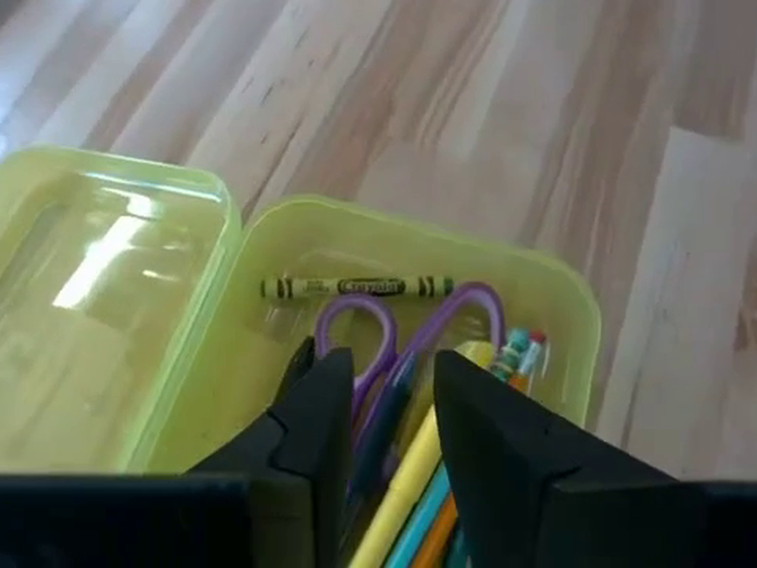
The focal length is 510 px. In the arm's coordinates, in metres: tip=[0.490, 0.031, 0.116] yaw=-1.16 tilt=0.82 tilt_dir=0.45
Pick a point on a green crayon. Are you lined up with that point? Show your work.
Green crayon: pixel (355, 287)
Going straight down, the gripper lands at: (396, 449)
Gap right in the image ≈ -0.015 m
Gap up in the image ≈ 0.065 m
Image right, in the arm's axes = (cos(yaw), sin(yaw)) = (cos(-1.16), sin(-1.16)) = (0.399, -0.917)
Image up, in the arm's axes = (-sin(yaw), cos(yaw)) = (0.917, 0.399)
Move = gap right · image right + gap up · image up = -0.015 · (0.399, -0.917) + 0.065 · (0.917, 0.399) = (0.054, 0.040) m
Goal = tip + move = (0.490, 0.031) + (0.054, 0.040) = (0.544, 0.071) m
Length of the move = √(0.054² + 0.040²) = 0.067 m
Lined up (within 0.02 m)? 0.067 ≥ 0.02, so no
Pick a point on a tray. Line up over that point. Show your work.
Tray: pixel (319, 213)
Going straight down, the gripper lands at: (396, 449)
Gap right in the image ≈ -0.029 m
Gap up in the image ≈ 0.091 m
Image right, in the arm's axes = (cos(yaw), sin(yaw)) = (cos(-1.16), sin(-1.16)) = (0.399, -0.917)
Image up, in the arm's axes = (-sin(yaw), cos(yaw)) = (0.917, 0.399)
Move = gap right · image right + gap up · image up = -0.029 · (0.399, -0.917) + 0.091 · (0.917, 0.399) = (0.072, 0.063) m
Goal = tip + move = (0.490, 0.031) + (0.072, 0.063) = (0.562, 0.094) m
Length of the move = √(0.072² + 0.063²) = 0.096 m
Lined up to begin with (within 0.02 m)? 0.096 ≥ 0.02, so no
